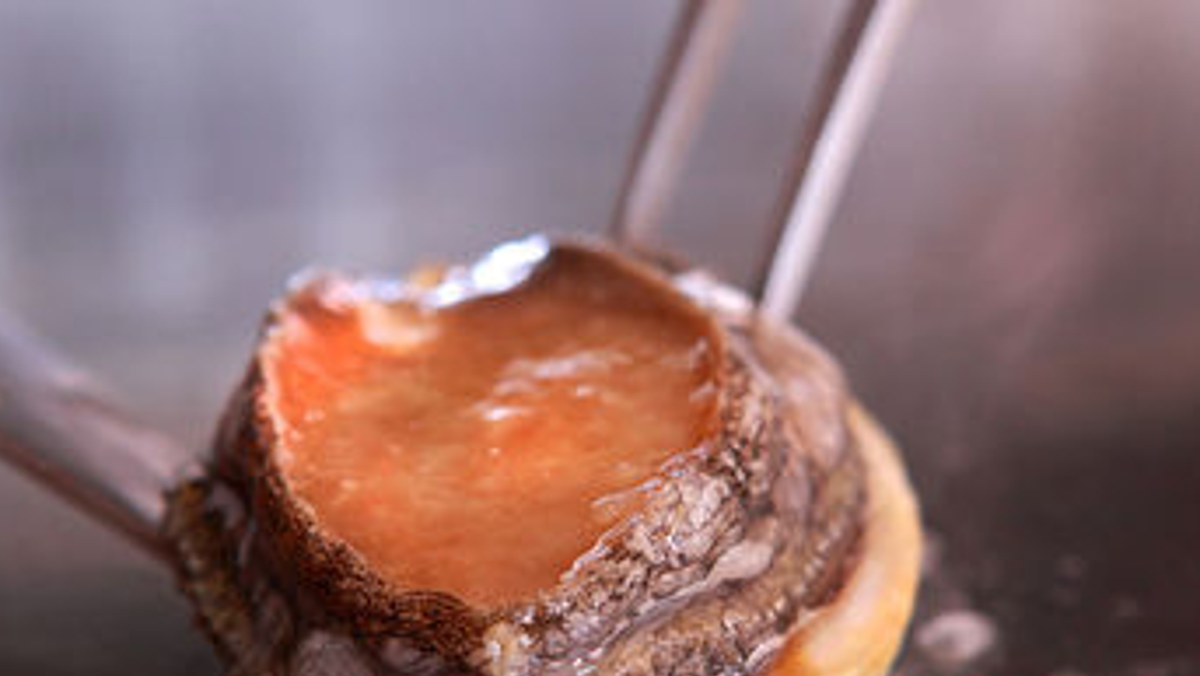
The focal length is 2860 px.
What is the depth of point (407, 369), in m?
0.350
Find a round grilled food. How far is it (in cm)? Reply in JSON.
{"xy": [547, 527], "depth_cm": 32.1}
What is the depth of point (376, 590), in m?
0.313
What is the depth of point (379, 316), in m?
0.360
